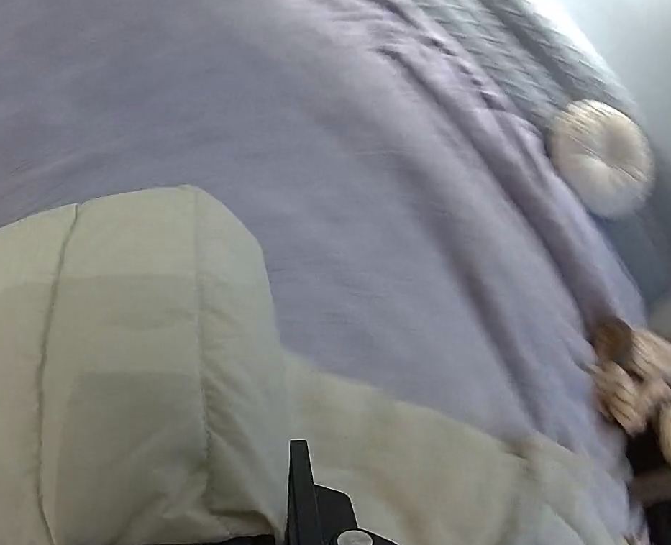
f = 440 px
Which one's further back, point (496, 49) or point (147, 333)? Tell me briefly. -> It would be point (496, 49).
Any bed cover in view? -> Yes.
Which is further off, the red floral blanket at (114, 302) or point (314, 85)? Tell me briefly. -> There isn't a red floral blanket in this view.
Work out how far point (160, 292) is from point (411, 208). Tell me briefly. -> Looks like 377 mm.
